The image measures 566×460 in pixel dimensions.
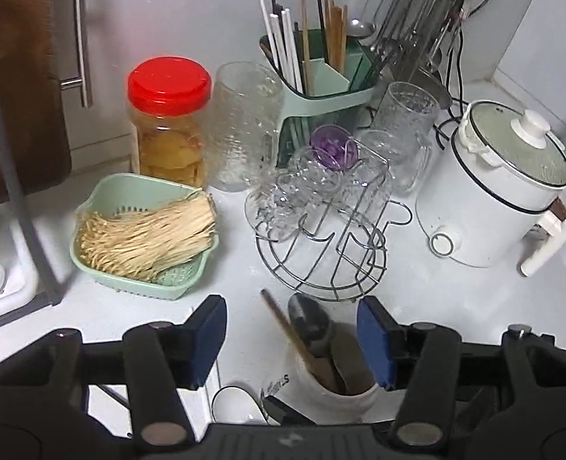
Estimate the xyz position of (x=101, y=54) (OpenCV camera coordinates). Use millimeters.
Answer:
(-200, -190, 418)

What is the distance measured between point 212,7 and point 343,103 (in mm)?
209

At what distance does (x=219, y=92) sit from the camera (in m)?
0.468

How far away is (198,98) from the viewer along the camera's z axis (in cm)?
43.2

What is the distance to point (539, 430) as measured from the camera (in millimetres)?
56

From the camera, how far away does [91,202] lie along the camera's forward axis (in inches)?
16.86

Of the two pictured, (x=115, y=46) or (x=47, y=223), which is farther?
(x=47, y=223)

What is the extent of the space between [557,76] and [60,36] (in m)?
1.109

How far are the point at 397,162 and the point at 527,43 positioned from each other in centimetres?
77.6

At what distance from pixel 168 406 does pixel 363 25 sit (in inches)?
24.30

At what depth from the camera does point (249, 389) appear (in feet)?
1.338

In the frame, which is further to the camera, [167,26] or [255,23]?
[255,23]

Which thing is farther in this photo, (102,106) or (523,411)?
(102,106)

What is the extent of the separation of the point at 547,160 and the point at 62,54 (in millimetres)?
564

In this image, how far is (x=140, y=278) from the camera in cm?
43.6

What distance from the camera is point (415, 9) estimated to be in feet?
1.882

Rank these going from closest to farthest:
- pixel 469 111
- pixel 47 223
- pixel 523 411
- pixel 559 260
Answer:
pixel 523 411
pixel 47 223
pixel 469 111
pixel 559 260

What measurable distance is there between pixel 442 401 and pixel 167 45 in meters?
0.490

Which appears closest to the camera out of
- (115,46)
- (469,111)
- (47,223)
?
(115,46)

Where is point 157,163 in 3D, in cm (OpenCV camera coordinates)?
(-13.9, -7.2, 46.3)

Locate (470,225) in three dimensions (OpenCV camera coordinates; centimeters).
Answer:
(24.3, -0.5, 53.0)

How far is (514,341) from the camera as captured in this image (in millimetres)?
89

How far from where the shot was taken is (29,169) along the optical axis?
1.230 ft
